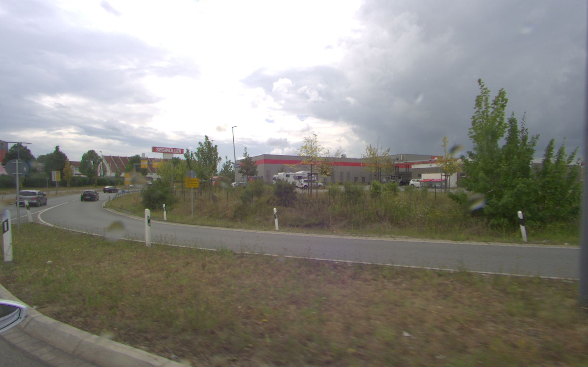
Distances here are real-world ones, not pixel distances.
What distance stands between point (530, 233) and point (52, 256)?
1630 cm

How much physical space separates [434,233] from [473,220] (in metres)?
3.67

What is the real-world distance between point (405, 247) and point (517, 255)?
275cm

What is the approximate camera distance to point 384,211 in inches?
605

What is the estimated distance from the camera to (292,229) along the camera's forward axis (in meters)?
15.2

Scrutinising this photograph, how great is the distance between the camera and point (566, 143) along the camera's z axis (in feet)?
43.8

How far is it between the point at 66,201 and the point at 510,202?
148 ft

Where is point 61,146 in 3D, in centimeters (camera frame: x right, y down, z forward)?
(-5876, -1030, 7574)

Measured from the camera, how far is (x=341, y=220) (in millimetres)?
16357

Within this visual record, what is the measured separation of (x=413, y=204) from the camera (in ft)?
55.3

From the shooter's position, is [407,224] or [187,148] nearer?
[407,224]

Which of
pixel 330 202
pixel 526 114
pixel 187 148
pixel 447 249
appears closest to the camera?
pixel 447 249

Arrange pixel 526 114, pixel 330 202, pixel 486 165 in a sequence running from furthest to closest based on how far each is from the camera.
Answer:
pixel 526 114
pixel 330 202
pixel 486 165

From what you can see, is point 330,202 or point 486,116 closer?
point 486,116

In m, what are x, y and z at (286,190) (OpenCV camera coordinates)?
(-0.54, 0.07, 20.22)

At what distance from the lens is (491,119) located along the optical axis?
15.8m

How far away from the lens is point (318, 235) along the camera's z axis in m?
12.1

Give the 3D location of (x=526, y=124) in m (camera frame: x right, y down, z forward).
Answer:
(18.53, -4.96, 23.98)

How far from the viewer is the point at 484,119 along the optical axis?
50.5 feet

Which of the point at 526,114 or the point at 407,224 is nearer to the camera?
the point at 407,224

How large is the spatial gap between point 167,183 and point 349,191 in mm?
24890

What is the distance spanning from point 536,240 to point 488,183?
3618mm

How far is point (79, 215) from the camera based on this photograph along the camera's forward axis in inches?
855
